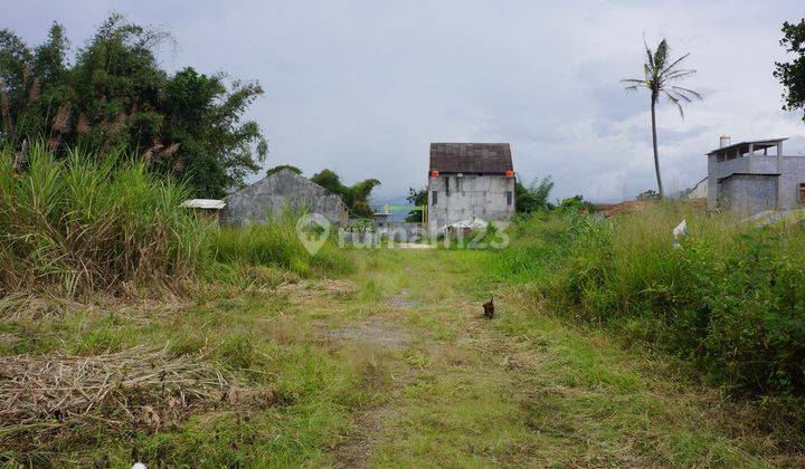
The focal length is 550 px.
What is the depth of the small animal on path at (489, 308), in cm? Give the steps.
Edges: (490, 296), (492, 319)
Actual size ≈ 24.1 cm
Apparent size = √((492 - 490)² + (319 - 296)²) = 23 px
Depth = focal length × actual size / apparent size = 550 × 24.1 / 23 = 576.3 cm
